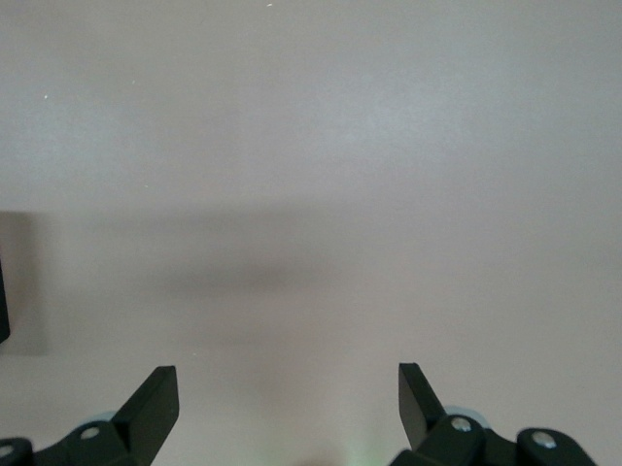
Say how far the surface at x=89, y=326 is from the surface at x=57, y=221.
[1] 3.9 centimeters [2] 6.6 centimeters [3] 11.1 centimeters [4] 18.7 centimeters
Answer:
[4]
Say how far the surface at x=172, y=331 is from the surface at x=359, y=112.
[1] 14.9 centimeters [2] 84.1 centimeters [3] 26.5 centimeters [4] 47.2 centimeters
Answer:
[4]
Say how far the surface at x=43, y=233 is from the surface at x=163, y=16.
[1] 39.6 centimeters [2] 14.8 centimeters [3] 24.2 centimeters [4] 64.9 centimeters
Answer:
[1]
